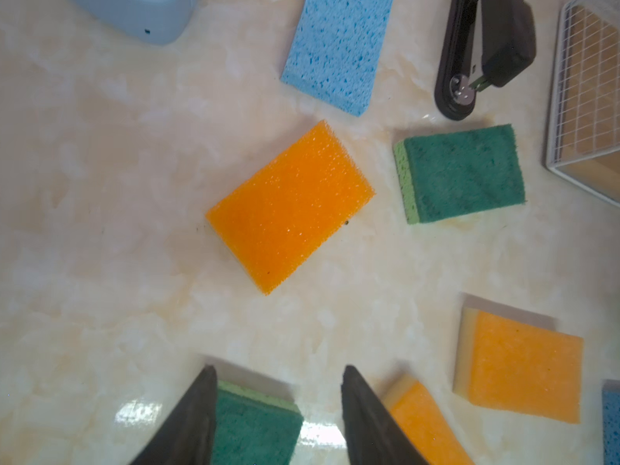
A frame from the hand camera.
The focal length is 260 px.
**Shift needed to aim at the orange sponge, excluding any forward motion? Reply in plain English.**
The alignment correction needed for the orange sponge in the end effector's frame is 0.4 inches right and 0.7 inches up.

**Along the viewing direction, how far away is the orange sponge? Reply in plain English.**
In camera coordinates, the orange sponge has a depth of 7.5 inches.

